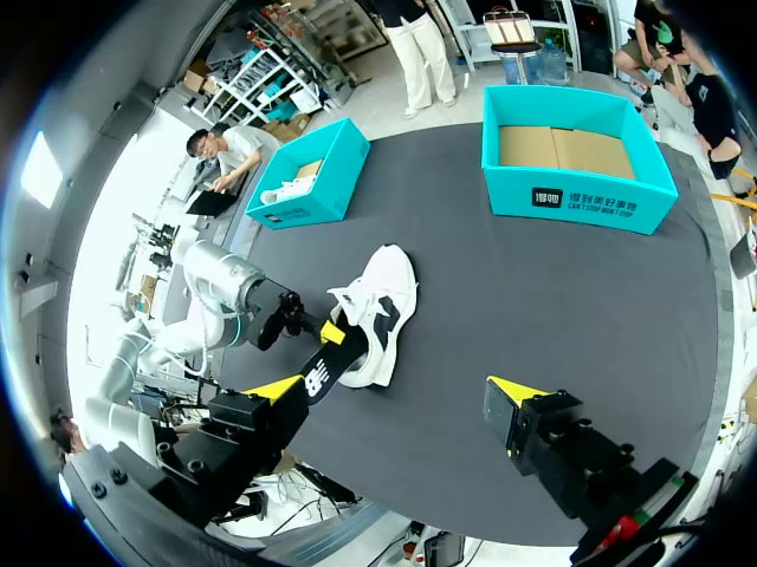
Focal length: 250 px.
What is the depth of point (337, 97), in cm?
249.3
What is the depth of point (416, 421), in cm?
41.9
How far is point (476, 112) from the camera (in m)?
1.604
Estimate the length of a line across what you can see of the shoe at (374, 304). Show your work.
Real size ≈ 25.2 cm
Edges: (369, 261), (385, 385)
Apparent size = √((385 - 369)² + (385 - 261)²) = 125 px
